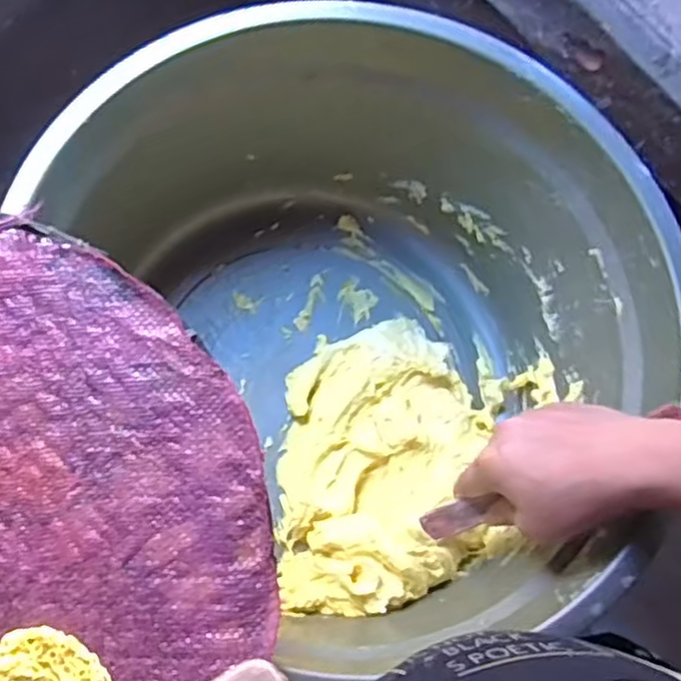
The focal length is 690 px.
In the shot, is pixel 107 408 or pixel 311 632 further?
pixel 311 632

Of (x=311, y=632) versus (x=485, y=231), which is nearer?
(x=311, y=632)

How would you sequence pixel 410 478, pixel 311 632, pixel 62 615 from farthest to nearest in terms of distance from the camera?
pixel 410 478 > pixel 311 632 > pixel 62 615

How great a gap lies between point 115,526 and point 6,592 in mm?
69

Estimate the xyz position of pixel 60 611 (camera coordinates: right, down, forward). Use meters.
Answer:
(-0.146, 0.143, 0.330)

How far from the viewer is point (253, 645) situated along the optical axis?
33.7 centimetres

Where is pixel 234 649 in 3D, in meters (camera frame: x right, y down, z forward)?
(-0.054, 0.159, 0.335)

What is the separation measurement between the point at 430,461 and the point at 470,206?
0.199 meters

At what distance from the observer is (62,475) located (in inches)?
13.69

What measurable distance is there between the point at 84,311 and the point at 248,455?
0.393 ft

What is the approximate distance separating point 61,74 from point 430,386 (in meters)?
0.397

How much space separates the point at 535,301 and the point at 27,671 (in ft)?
1.435

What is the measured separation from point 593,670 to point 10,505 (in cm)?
28.3

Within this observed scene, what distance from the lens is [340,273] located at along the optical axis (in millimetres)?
609

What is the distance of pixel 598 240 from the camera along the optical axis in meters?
0.506

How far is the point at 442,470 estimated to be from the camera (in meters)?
0.524

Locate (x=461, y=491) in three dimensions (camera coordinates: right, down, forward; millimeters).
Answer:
(76, 102, 470)

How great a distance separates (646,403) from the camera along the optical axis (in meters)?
0.468

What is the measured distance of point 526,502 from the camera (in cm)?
40.6

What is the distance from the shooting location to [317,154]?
59.0cm

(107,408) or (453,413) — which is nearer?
(107,408)

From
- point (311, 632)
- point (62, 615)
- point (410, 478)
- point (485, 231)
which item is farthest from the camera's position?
point (485, 231)

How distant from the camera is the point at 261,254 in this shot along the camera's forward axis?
603 millimetres
